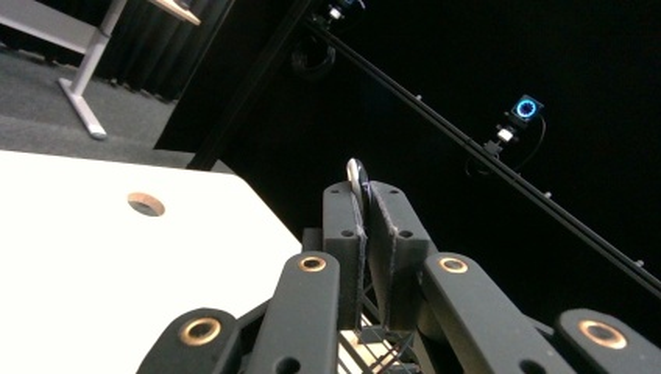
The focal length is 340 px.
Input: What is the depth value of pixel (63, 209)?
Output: 0.347 m
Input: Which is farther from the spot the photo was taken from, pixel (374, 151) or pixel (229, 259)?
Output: pixel (374, 151)
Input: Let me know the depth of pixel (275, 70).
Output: 1.546 m
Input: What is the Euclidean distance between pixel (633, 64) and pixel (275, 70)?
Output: 1.290 m
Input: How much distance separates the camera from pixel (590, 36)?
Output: 1.052 m
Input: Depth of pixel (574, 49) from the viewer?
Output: 1.070 m
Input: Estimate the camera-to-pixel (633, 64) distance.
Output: 1.006 m
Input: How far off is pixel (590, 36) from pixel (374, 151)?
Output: 0.785 m
